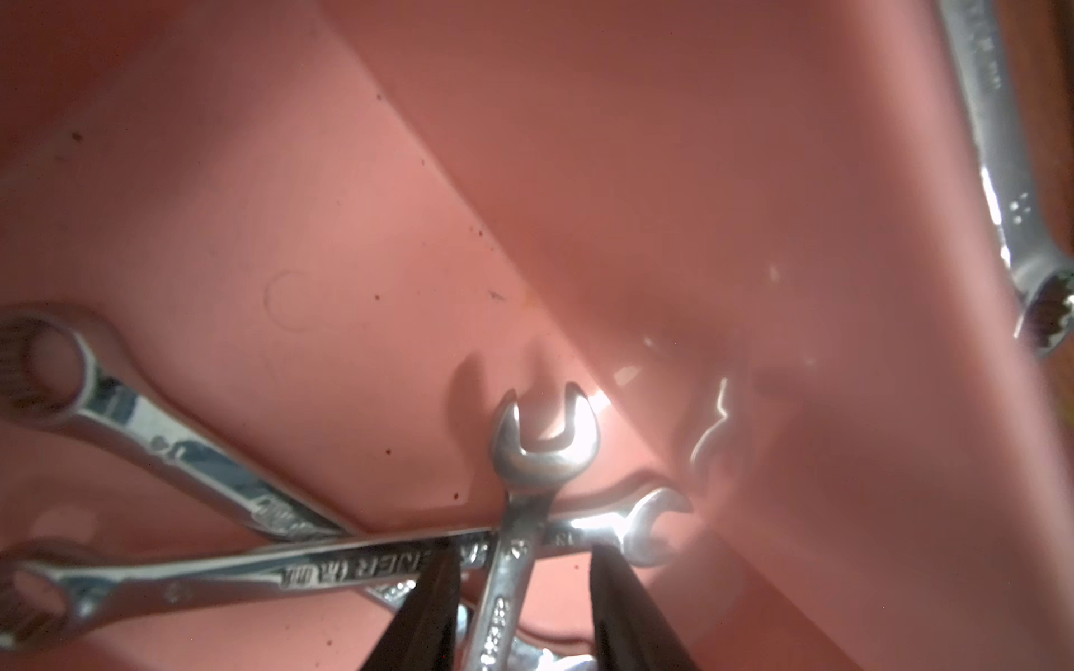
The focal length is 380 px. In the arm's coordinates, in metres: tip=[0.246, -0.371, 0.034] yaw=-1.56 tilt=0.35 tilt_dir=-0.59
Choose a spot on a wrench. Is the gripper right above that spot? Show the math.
Wrench: at (546, 466)
Going straight down, the gripper lands at: (524, 525)
Offset right in the image ≈ 0.006 m
Offset up in the image ≈ 0.017 m
Image right, in the arm's axes = (cos(yaw), sin(yaw)) = (cos(-1.56), sin(-1.56)) = (0.011, -1.000)
Image up, in the arm's axes = (-sin(yaw), cos(yaw)) = (1.000, 0.011)
Move = offset right * image right + offset up * image up = 0.006 * (0.011, -1.000) + 0.017 * (1.000, 0.011) = (0.017, -0.006) m
New position = tip + move = (0.246, -0.371) + (0.017, -0.006) = (0.263, -0.377) m
Distance to move = sqrt(0.017^2 + (-0.006)^2) = 0.018 m
Lined up (within 0.02 m)? 0.018 < 0.02, so yes
